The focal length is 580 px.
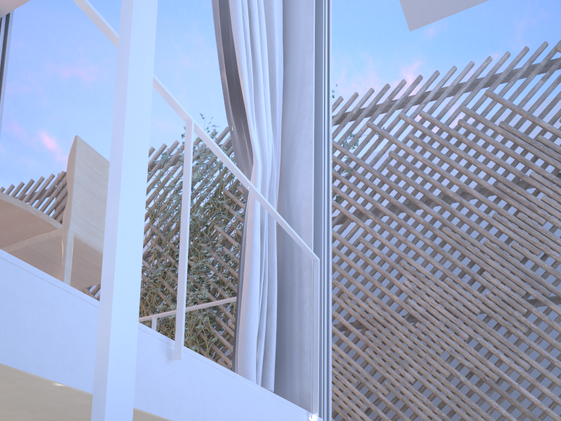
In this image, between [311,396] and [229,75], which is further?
[229,75]

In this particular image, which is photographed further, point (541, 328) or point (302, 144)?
point (541, 328)

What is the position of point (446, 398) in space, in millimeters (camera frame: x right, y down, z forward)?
(973, 1018, 3247)

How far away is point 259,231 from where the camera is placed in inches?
73.2

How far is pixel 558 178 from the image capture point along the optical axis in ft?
12.2

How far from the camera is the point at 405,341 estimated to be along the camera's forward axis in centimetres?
353

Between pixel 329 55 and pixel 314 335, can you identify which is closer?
pixel 314 335

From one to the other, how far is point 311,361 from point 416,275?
6.98 ft

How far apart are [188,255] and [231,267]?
340 mm

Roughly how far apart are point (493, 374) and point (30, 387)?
2.89m

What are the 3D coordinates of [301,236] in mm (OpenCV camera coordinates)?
(66, 78, 1991)

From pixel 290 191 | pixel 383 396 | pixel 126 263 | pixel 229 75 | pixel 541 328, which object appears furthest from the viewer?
pixel 541 328

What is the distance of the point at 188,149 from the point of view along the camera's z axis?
1382 millimetres

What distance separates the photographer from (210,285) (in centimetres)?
424

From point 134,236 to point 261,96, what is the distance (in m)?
1.87

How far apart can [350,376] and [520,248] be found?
124 centimetres

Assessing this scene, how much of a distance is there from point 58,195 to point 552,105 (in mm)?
3854

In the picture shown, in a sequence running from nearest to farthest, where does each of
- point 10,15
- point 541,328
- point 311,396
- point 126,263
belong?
point 126,263 < point 311,396 < point 10,15 < point 541,328

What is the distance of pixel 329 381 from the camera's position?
1.84 meters

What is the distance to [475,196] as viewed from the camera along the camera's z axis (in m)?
3.86

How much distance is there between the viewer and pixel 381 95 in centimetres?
461

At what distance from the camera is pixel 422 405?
327 cm

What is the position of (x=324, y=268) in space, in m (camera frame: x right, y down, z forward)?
(0.14, 0.18, 2.01)
